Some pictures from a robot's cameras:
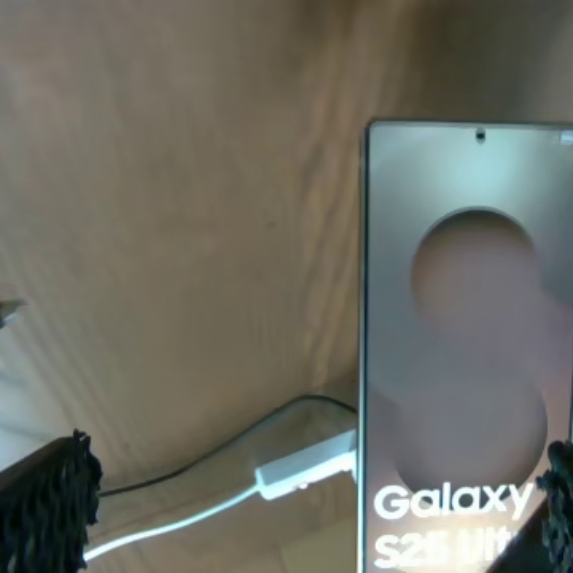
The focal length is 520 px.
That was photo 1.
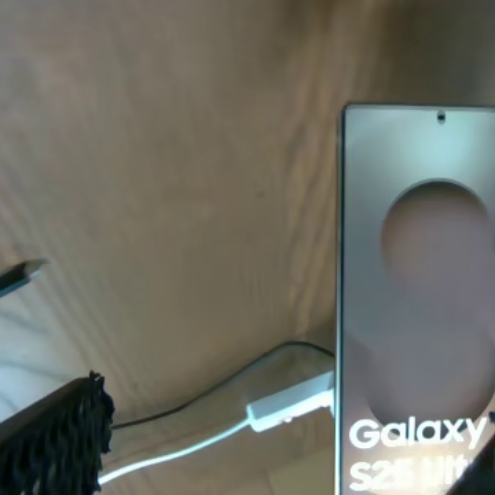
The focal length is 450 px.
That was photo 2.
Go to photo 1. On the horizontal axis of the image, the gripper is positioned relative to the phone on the left.
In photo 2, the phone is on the right.
